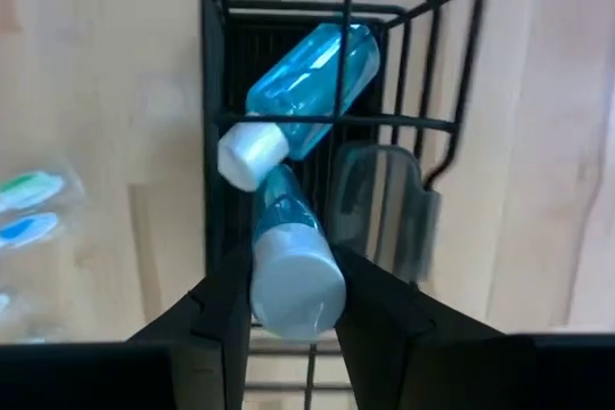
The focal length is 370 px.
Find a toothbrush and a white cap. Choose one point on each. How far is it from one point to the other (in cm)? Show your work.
Toothbrush: pixel (24, 191), depth: about 20.2 cm
White cap: pixel (254, 144), depth: about 13.2 cm
Gap in the image plane: about 12.8 cm
Depth gap = 20.2 - 13.2 = 7.0 cm
Straight-line distance = sqrt(gap in the image plane^2 + depth gap^2) = sqrt(12.8^2 + 7.0^2) = 14.6 cm
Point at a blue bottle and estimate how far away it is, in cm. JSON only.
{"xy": [294, 91], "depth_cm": 14.3}
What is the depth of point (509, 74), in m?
0.199
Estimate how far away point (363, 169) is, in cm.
13.1
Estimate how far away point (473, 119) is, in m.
0.205
